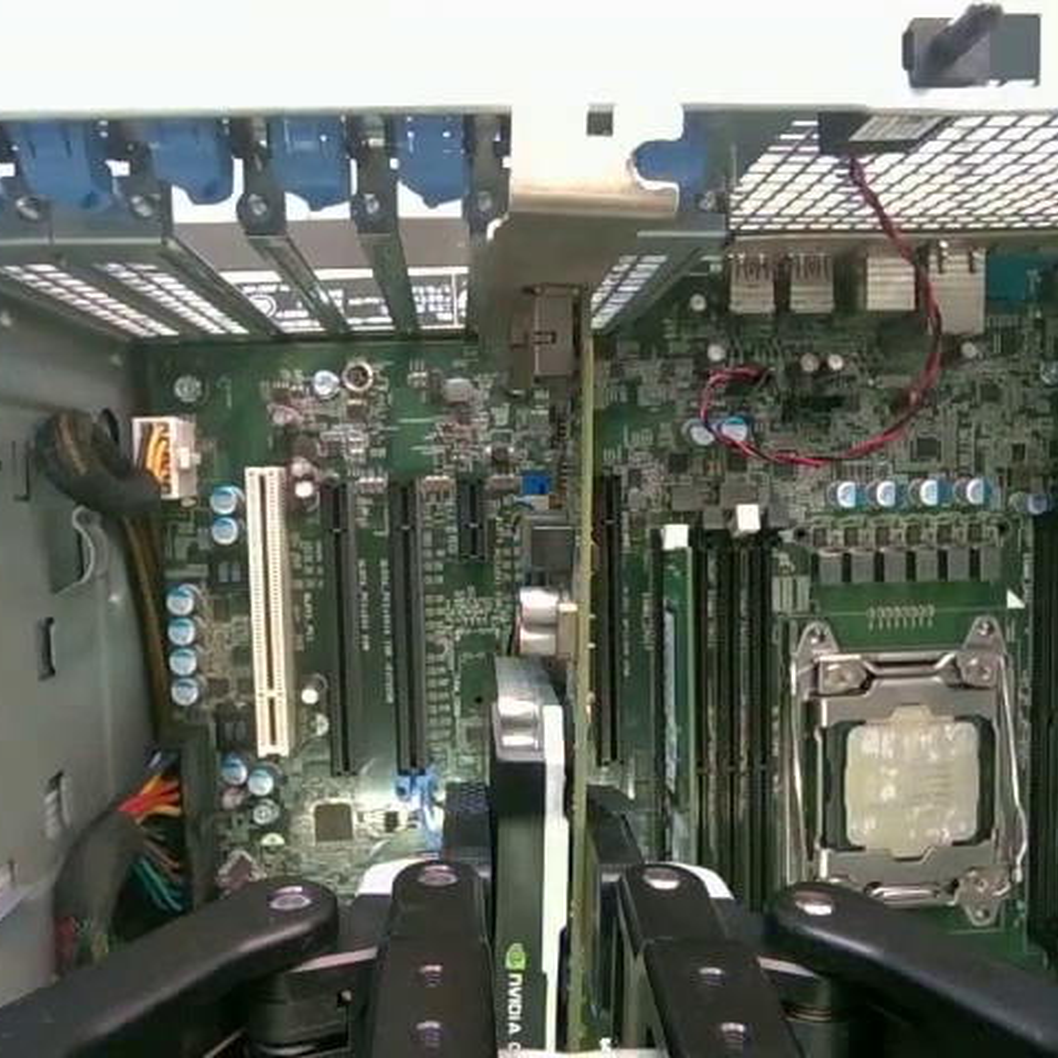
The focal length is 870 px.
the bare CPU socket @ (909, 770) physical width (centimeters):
4.4
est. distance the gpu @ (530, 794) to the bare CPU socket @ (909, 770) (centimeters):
19.4
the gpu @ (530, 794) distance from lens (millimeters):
128
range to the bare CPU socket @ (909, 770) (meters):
0.272
